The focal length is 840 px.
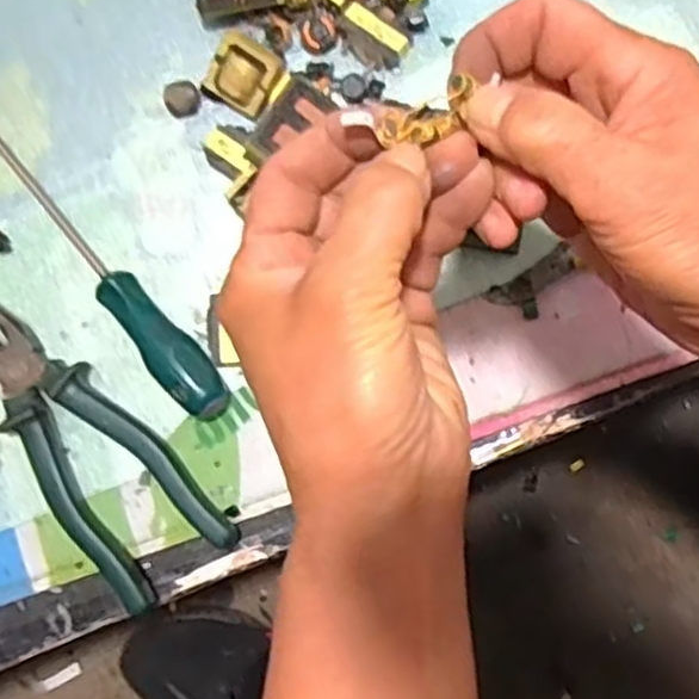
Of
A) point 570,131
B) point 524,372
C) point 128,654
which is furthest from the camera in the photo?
point 128,654

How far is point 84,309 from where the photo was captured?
0.491 m

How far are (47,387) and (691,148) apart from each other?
1.173 ft

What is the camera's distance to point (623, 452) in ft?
2.377

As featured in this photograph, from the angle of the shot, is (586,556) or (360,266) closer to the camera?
(360,266)

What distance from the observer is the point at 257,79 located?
473 millimetres

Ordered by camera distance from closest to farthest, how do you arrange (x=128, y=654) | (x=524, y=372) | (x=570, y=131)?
(x=570, y=131) → (x=524, y=372) → (x=128, y=654)

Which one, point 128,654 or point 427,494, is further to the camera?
point 128,654

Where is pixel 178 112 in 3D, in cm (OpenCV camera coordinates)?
(-9.8, -13.7, 48.9)

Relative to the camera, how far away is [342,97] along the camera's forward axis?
0.485 m

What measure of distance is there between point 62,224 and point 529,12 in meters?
0.326

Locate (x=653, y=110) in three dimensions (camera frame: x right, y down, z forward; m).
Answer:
(0.086, -0.068, 0.235)

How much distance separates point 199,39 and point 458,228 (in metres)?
0.298

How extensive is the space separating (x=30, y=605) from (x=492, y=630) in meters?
0.410

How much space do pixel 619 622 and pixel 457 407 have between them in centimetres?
53.7

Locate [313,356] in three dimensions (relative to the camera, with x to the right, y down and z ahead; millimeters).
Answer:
(-10, 2, 235)

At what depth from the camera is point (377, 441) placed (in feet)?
0.743

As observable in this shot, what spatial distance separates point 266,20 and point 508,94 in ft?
0.950

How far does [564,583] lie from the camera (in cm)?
72.7

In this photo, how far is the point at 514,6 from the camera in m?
0.254

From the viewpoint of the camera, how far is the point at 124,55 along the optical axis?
503 millimetres

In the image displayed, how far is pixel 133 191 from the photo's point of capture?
1.625 ft

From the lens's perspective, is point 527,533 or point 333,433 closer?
point 333,433
